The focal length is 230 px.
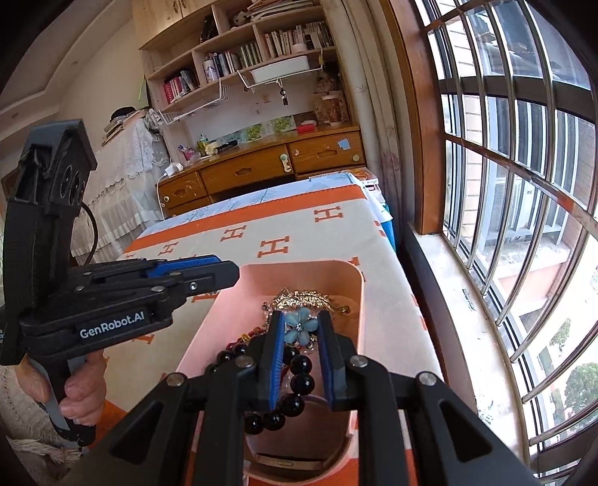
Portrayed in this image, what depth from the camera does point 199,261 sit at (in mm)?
164

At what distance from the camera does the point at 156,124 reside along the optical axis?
1057 mm

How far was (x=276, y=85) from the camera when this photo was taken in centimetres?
118.1

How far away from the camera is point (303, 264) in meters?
0.212

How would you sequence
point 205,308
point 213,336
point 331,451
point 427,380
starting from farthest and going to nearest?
1. point 205,308
2. point 213,336
3. point 331,451
4. point 427,380

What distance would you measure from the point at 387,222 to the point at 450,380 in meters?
0.514

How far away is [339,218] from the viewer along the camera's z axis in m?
0.351

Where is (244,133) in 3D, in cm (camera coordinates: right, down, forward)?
(-38.7, -87.3, 140.3)

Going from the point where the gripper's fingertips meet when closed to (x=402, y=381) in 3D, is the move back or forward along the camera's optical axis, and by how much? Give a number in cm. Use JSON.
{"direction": "back", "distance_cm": 6.0}

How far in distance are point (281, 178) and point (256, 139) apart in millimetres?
596

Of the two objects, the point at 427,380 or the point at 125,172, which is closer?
the point at 427,380

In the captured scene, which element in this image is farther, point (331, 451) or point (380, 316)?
point (380, 316)

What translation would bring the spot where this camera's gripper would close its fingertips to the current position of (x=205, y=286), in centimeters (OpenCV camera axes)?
(-6.1, -1.8, 0.6)

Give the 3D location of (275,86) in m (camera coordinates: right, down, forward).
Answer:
(-0.158, -1.122, 1.186)

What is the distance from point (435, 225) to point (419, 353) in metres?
0.811

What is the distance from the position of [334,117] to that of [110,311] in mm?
1241

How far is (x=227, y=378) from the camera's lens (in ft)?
0.224

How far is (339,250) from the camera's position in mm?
287

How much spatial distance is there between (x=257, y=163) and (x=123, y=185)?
949 mm

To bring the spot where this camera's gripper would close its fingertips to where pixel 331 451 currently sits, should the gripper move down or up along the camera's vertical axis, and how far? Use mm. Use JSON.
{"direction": "down", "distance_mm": 90}

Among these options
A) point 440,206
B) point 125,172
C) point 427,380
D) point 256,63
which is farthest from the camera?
point 125,172

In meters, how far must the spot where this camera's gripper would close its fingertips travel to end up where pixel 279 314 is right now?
0.020

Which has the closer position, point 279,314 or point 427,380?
point 427,380

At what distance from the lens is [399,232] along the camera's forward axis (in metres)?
1.099

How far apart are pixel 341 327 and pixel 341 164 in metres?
0.937

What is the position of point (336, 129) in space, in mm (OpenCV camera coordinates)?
(161, -561, 881)

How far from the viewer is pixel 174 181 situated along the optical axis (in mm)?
1102
